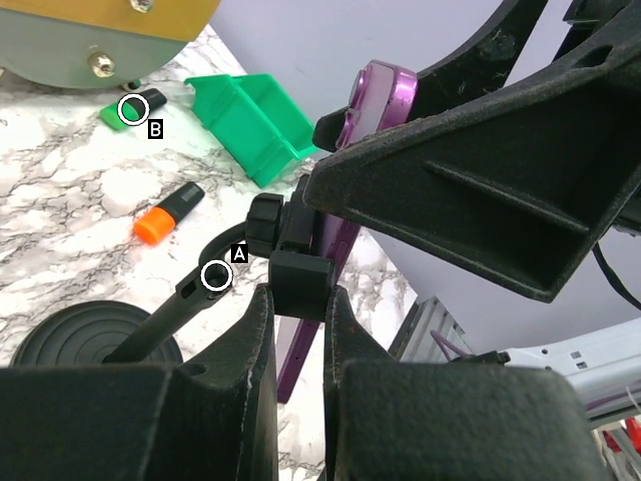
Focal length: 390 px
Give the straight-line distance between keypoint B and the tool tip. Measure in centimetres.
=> 38.7
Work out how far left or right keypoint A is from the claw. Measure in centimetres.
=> 4.5 left
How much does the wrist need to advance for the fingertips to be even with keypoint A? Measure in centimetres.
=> 2.8
